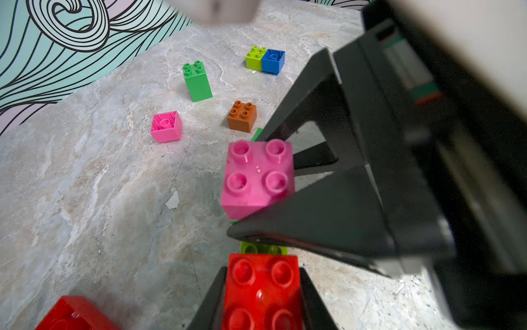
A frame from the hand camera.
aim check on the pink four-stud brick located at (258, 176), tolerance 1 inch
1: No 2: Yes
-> 1: No
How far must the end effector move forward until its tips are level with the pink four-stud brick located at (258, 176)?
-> 0.3 inches
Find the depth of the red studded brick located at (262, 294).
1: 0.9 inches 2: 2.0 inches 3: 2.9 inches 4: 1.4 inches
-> 3: 2.9 inches
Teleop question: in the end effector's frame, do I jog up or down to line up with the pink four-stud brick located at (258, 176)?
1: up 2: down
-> 1: up
